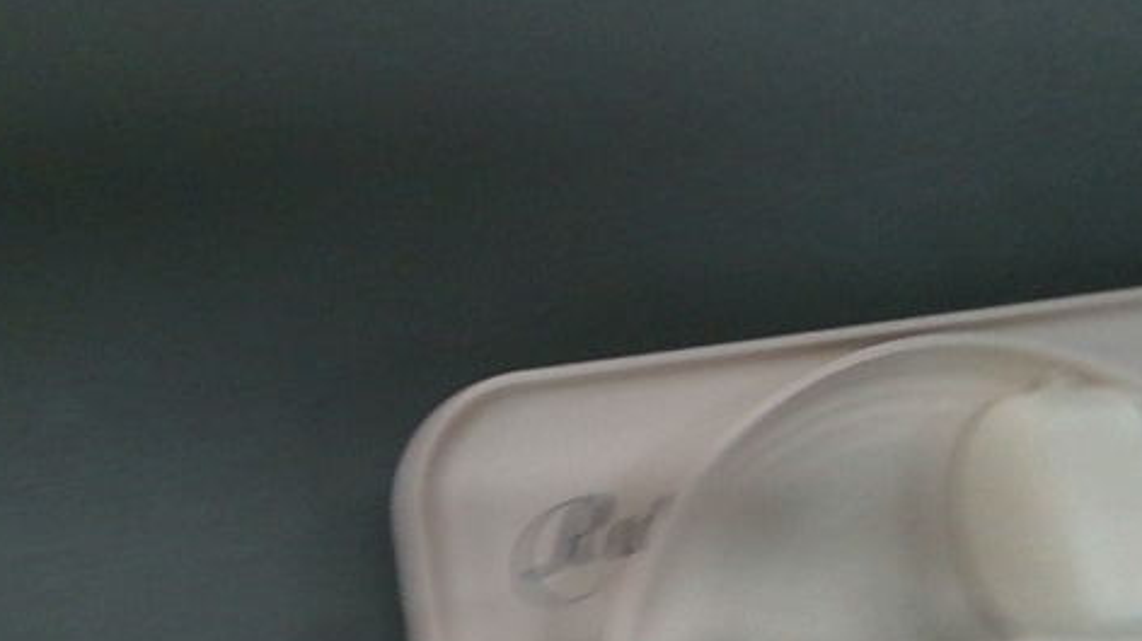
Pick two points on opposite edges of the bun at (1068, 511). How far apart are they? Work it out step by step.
True size ≈ 6.3 cm
Edges: (1050, 385), (1086, 634)
Size in pixels = √((1086 − 1050)² + (634 − 385)²) = 252 px
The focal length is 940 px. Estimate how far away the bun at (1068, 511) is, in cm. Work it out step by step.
Distance from the camera = focal length × true size / size in pixels = 940 × 6.3 / 252 = 23.5 cm
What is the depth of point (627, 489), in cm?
25.7
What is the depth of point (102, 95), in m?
0.254
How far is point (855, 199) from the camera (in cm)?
27.6
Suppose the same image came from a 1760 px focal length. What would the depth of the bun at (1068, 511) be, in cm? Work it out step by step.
Distance from the camera = focal length × true size / size in pixels = 1760 × 6.3 / 252 = 44.0 cm
